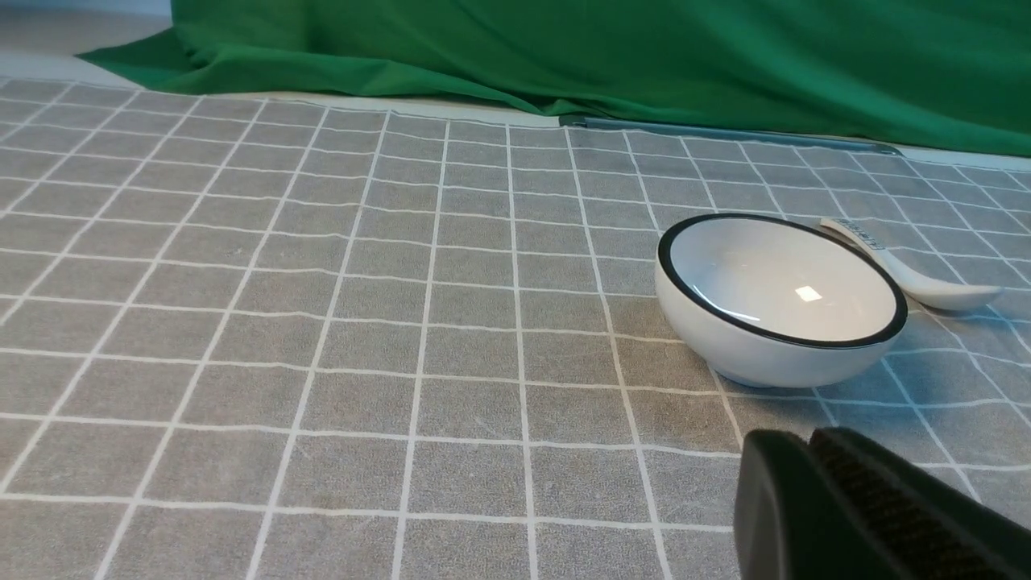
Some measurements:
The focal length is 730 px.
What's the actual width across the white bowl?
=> 10.9 centimetres
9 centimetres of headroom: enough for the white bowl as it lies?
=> yes
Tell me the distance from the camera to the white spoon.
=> 42.7 centimetres
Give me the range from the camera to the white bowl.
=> 38.1 centimetres
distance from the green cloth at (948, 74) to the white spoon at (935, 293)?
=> 30.6 centimetres
